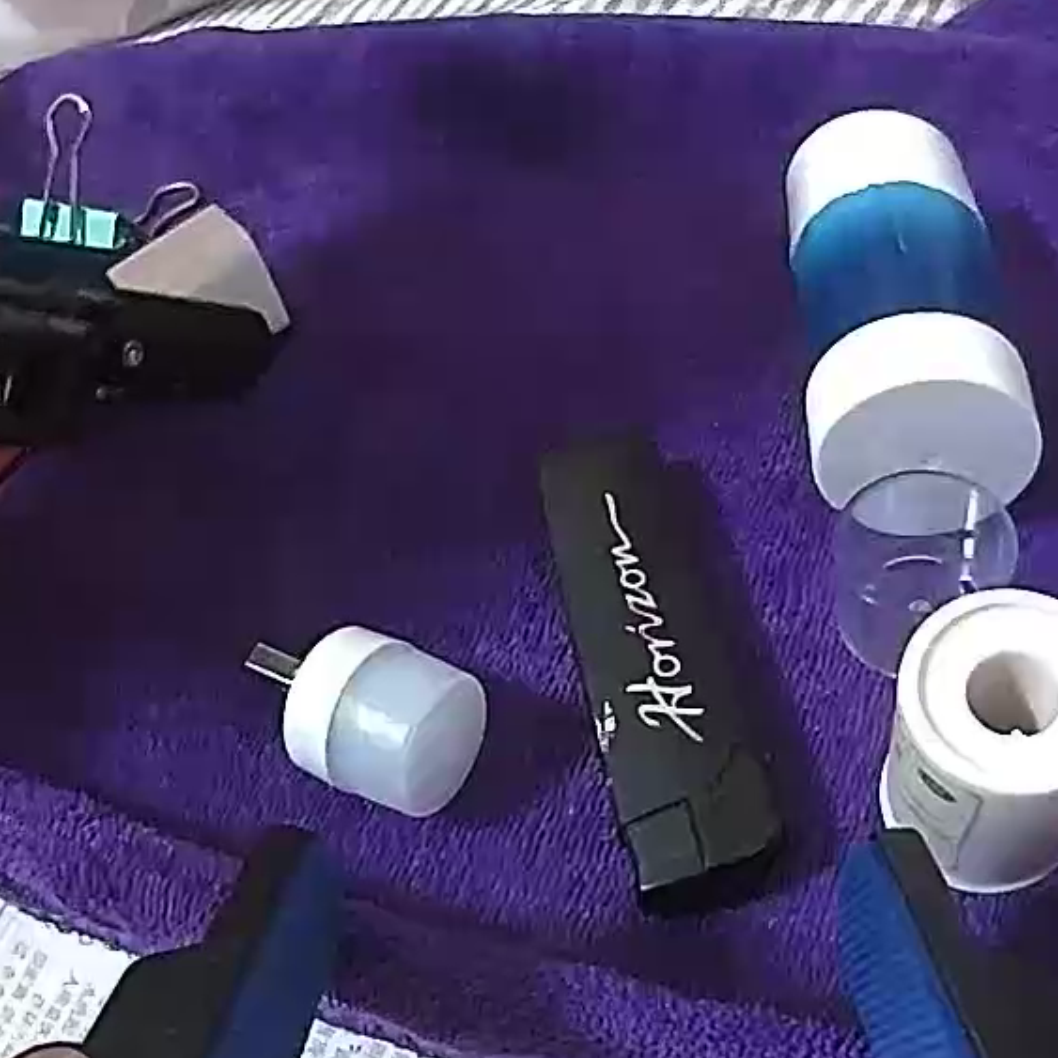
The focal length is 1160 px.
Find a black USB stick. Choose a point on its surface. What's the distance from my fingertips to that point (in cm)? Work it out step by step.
Where the fingertips would meet: at (603, 879), depth ≈ 12.9 cm
Black USB stick: at (664, 673), depth ≈ 16.3 cm
Forward = object depth − fingertip depth = 16.3 − 12.9 = 3.4 cm
Right of the fingertips ≈ 0.9 cm
Down from the fingertips ≈ -2.1 cm
Straight-line distance = √(forward² + right² + down²) = √(3.4² + 0.9² + (-2.1)²) = 4.1 cm
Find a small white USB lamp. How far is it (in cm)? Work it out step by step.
Location: (382, 720)
Opposite edges: (326, 782), (395, 640)
Size in pixels = √((395 − 326)² + (782 − 640)²) = 158 px
True size ≈ 2.2 cm
Distance from the camera = focal length × true size ÷ size in pixels = 1160 × 2.2 ÷ 158 = 16.2 cm
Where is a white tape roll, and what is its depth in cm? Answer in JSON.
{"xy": [1002, 739], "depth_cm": 12.8}
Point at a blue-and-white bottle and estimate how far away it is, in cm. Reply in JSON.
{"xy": [908, 316], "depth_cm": 16.5}
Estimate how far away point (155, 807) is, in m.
0.175
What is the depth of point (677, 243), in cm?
23.8
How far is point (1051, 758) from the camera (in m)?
0.125
